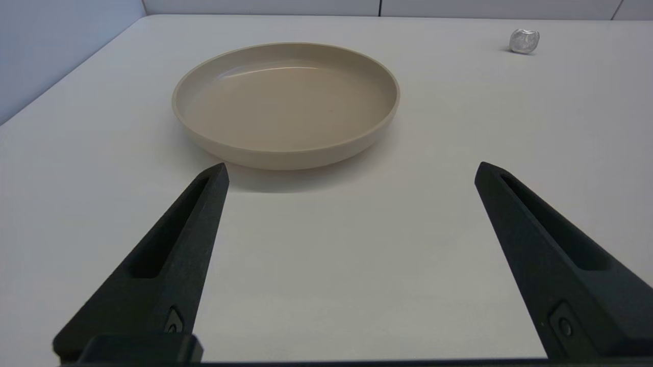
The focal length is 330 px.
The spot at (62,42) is 3.2 centimetres above the tabletop.
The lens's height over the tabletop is 17.8 centimetres.
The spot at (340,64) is 2.0 centimetres above the tabletop.
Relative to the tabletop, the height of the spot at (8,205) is 0.0 centimetres.
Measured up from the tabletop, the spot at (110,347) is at 11.9 centimetres.
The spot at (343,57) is 2.7 centimetres above the tabletop.
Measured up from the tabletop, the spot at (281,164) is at 2.1 centimetres.
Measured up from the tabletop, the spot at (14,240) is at 0.0 centimetres.
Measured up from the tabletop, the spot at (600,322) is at 11.6 centimetres.
